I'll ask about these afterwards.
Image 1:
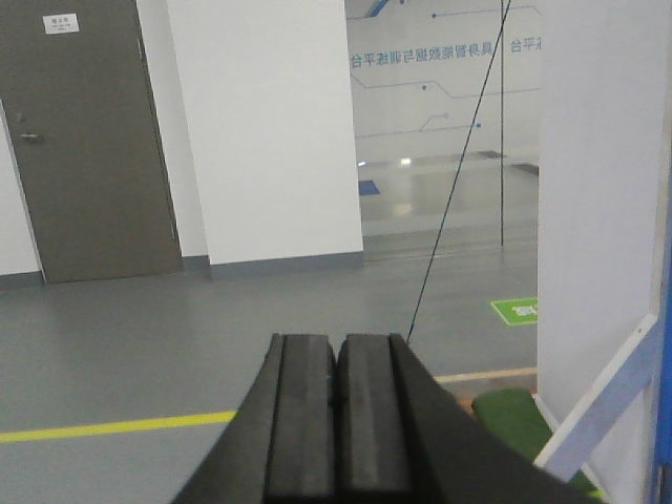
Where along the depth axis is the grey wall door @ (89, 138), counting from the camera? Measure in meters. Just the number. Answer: 3.28
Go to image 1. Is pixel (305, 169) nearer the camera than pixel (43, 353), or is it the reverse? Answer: pixel (43, 353)
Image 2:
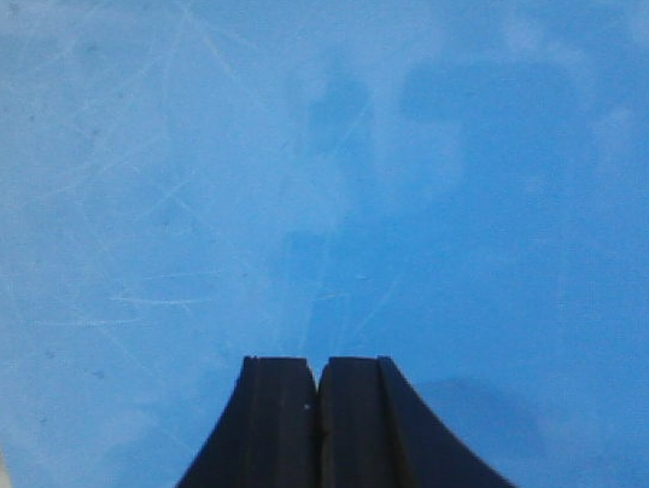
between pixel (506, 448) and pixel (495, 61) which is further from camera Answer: pixel (506, 448)
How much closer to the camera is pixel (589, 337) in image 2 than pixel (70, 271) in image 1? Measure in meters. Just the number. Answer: 3.34
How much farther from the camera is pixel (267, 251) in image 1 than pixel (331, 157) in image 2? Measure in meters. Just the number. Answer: 3.07
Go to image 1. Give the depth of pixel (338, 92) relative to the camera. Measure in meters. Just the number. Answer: 3.01
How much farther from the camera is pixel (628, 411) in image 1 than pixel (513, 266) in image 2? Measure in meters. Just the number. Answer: 1.03
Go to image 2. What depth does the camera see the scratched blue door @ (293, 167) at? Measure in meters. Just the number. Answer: 0.17
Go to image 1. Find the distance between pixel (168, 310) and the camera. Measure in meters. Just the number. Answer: 2.89
